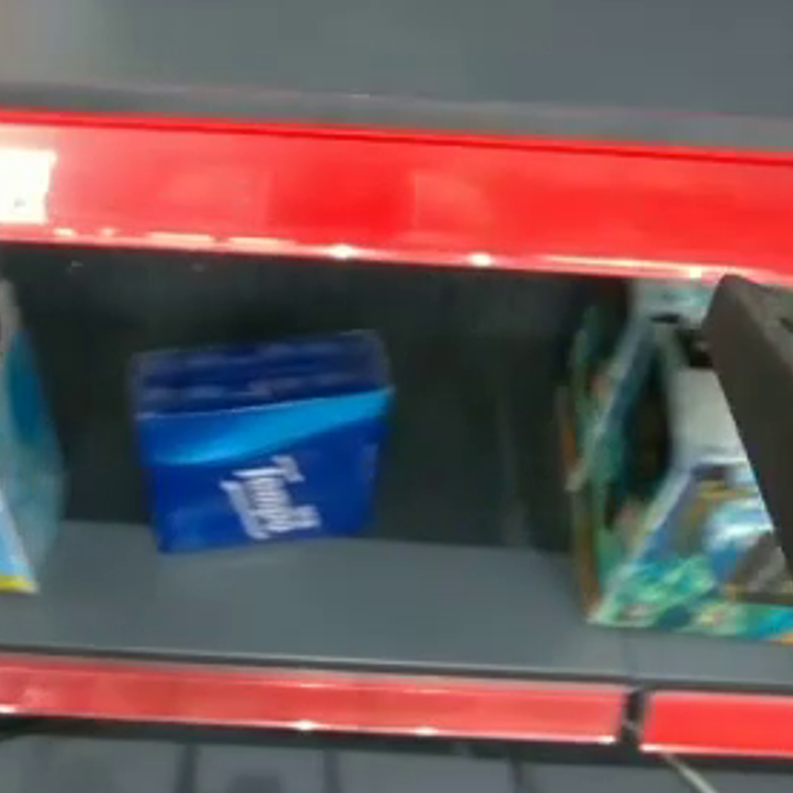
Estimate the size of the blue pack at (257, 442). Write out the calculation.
Physical span ≈ 15.1 cm
Opposite edges: (141, 455), (383, 429)
Apparent span = √((383 - 141)² + (455 - 429)²) = 243 px
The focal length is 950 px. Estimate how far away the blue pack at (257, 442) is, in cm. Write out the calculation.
Distance = focal length · physical span / apparent span = 950 · 15.1 / 243 = 59.0 cm
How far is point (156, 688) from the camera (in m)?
0.627
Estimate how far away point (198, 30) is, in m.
0.318
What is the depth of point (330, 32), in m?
0.317
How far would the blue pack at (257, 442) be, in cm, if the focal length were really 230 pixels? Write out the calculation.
Distance = focal length · physical span / apparent span = 230 · 15.1 / 243 = 14.3 cm
